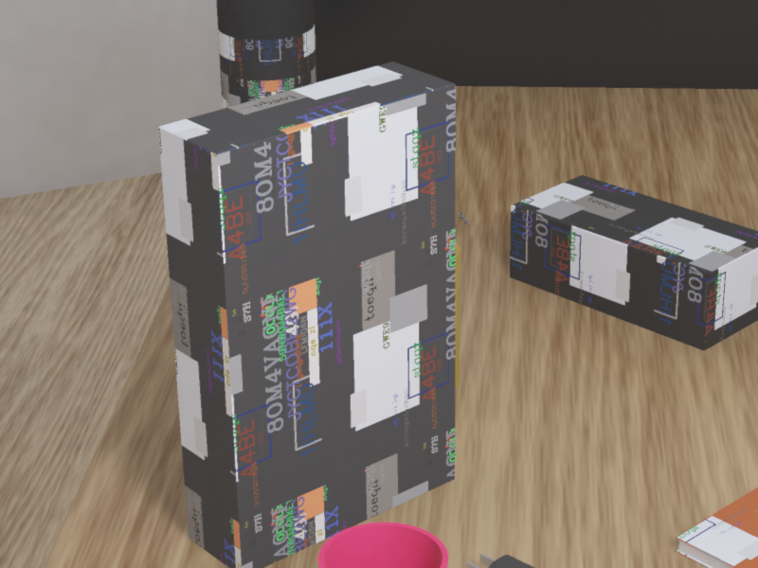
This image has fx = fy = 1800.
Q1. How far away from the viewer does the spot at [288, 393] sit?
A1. 1.09m.

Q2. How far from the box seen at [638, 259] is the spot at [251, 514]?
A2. 0.44m.

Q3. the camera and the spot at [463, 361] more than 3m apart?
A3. No.

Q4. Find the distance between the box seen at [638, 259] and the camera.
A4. 1.40m.

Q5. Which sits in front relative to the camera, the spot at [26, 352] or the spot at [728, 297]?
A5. The spot at [728, 297].

